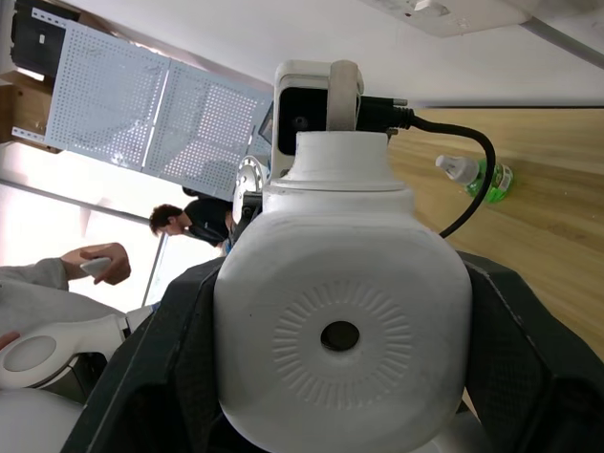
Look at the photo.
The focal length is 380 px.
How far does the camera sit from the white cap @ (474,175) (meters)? 0.388 meters
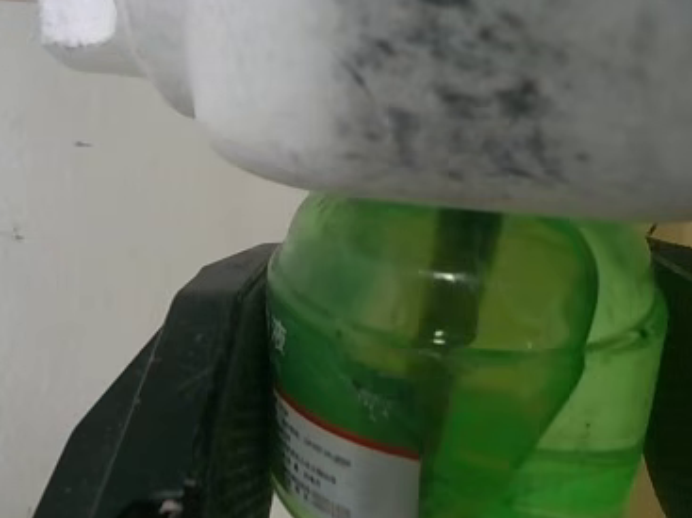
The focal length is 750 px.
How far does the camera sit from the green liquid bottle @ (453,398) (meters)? 0.066 meters
